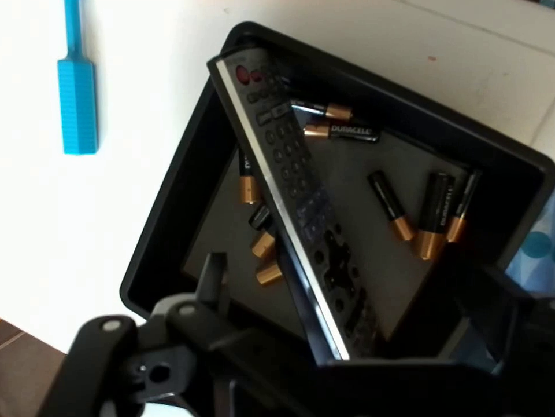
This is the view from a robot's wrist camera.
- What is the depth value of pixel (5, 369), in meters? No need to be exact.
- 1.34 m
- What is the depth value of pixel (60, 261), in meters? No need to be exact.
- 0.33 m
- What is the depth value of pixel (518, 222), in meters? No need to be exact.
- 0.20 m
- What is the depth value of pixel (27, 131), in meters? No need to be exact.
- 0.31 m
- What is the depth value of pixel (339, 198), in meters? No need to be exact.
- 0.26 m
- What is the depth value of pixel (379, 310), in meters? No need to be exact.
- 0.26 m
